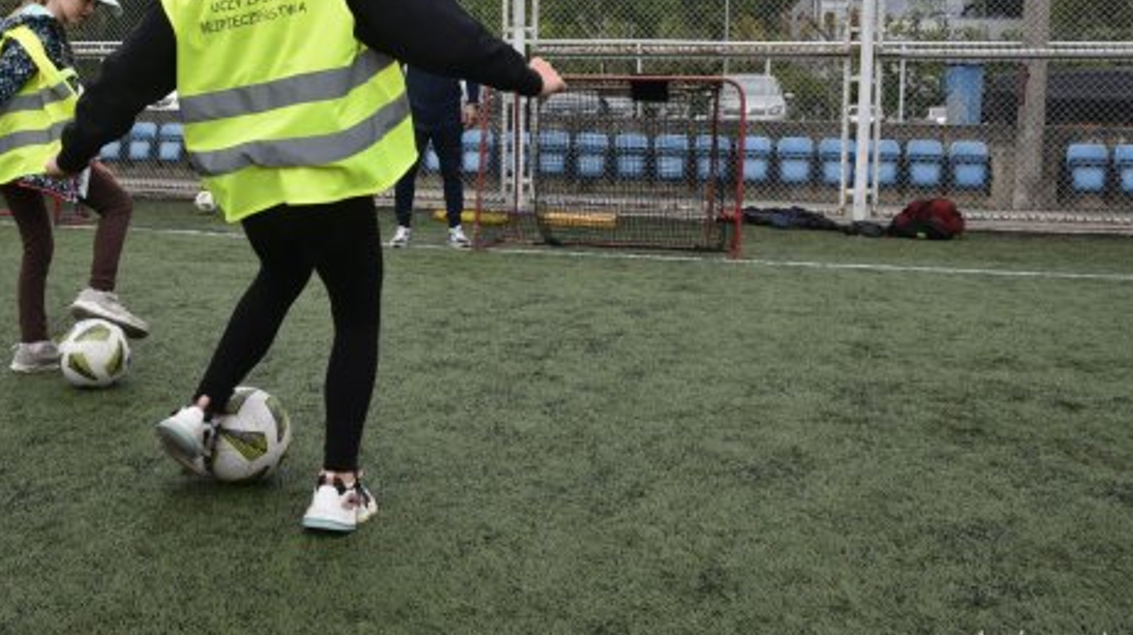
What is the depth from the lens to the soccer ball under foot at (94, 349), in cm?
436.5
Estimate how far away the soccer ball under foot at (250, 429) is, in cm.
330.5
